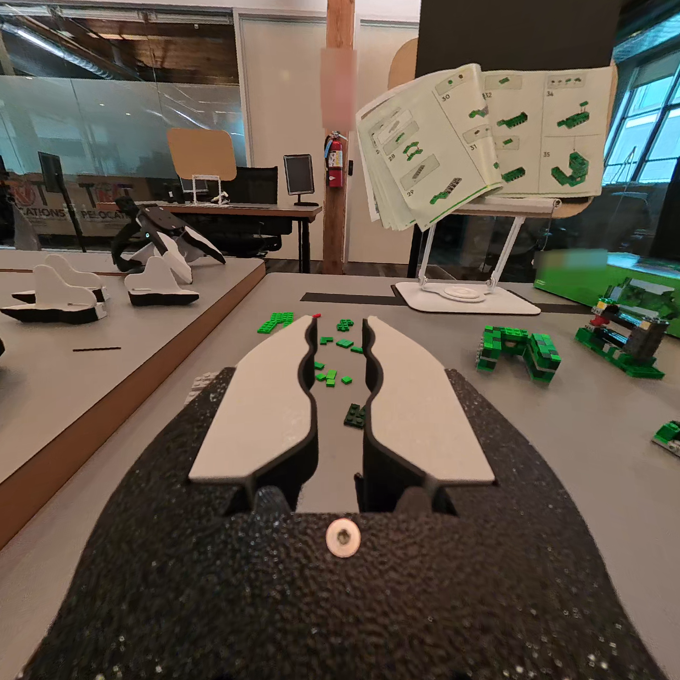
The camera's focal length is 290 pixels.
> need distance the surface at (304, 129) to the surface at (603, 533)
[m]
approx 4.02 m
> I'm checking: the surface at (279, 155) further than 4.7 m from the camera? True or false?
false
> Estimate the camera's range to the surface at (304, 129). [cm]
326 cm.
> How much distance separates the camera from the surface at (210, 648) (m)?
0.04 m, roughly.
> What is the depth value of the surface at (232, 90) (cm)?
Close to 319 cm.
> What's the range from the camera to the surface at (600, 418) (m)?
0.25 m.
